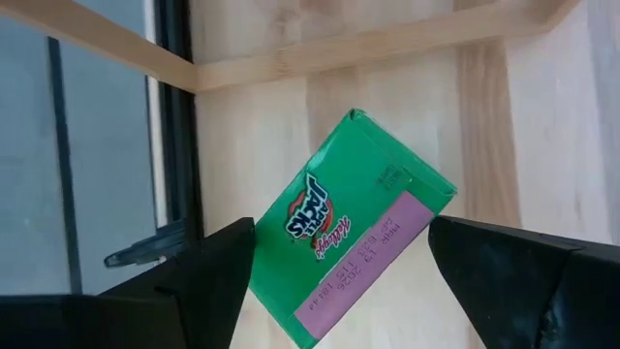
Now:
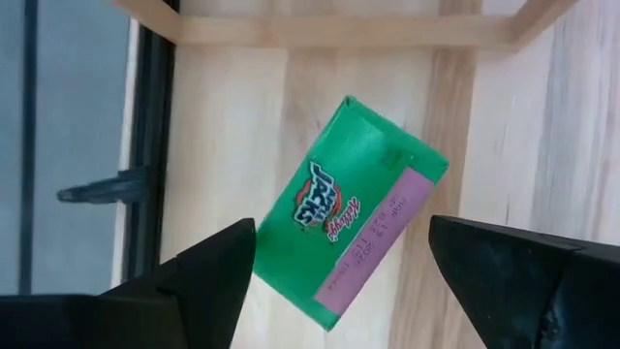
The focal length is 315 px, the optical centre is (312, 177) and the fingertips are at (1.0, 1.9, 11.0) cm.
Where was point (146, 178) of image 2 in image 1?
[185, 230]
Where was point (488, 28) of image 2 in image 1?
[512, 13]
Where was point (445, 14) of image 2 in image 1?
[460, 8]
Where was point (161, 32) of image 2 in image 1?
[178, 84]
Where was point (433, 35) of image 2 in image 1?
[450, 33]
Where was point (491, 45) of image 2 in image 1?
[518, 30]
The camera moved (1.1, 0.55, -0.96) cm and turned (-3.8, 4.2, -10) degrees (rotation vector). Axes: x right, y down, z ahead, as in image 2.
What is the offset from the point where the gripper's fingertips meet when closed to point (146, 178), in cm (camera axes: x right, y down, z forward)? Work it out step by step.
Same point in image 1: (185, 230)
Lens distortion: small
Corrected for the turn = (185, 230) rotated by (3.8, -4.2, 10) degrees = (153, 185)
Disparity in x = 153 − 146 = 7 px, too small to triangulate
Depth ≈ 26.4 cm
Right of the camera ≈ -14.1 cm
Down from the camera ≈ 0.1 cm
Offset = (right, down, depth) − fingertips = (-14.1, 0.1, 26.4) − (1.0, 1.9, 11.0) = (-15.1, -1.8, 15.4) cm
Between the fingers? no
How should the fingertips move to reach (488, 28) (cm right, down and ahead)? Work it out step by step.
Same point in image 1: (512, 13)
Lens distortion: small
Corrected for the turn = (512, 13) rotated by (3.8, -4.2, 10) degrees = (513, 29)
Disparity in x = 513 − 488 = 25 px
Pixels from centre = 513 − 312 = 201 px
Depth = (focal length × move right − pixels from centre × move ahead) / disparity = (315 × 1.1 − 201 × (-0.96)) / 25 = (346.5 − (-192.96)) / 25 = 539.46 / 25 = 21.6 cm
Right of the camera ≈ 12.2 cm
Down from the camera ≈ -10.4 cm
Offset = (right, down, depth) − fingertips = (12.2, -10.4, 21.6) − (1.0, 1.9, 11.0) = (11.2, -12.3, 10.6) cm
Between the fingers? no
